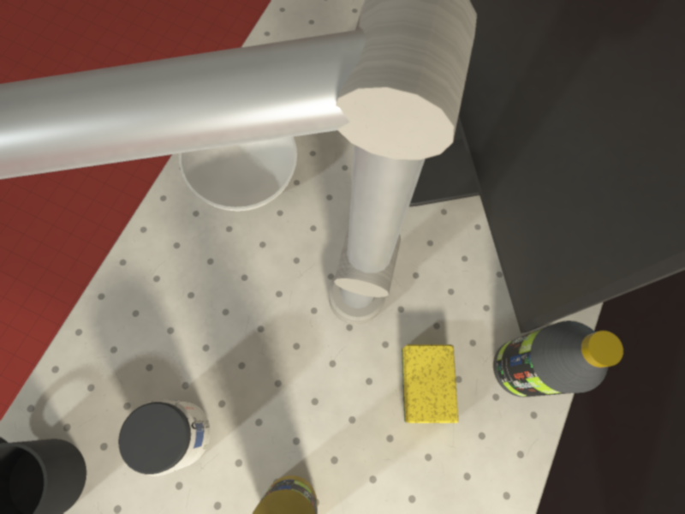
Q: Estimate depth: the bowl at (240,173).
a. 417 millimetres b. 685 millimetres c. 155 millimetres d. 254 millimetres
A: b. 685 millimetres
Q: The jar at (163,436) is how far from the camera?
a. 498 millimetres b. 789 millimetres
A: a. 498 millimetres
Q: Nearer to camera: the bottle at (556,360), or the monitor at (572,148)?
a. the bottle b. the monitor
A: b. the monitor
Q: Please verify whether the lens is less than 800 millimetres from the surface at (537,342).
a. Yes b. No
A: a. Yes
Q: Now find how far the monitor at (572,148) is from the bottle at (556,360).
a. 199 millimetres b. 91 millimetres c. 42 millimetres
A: a. 199 millimetres
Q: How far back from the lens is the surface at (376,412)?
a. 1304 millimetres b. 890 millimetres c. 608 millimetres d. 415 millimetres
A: c. 608 millimetres
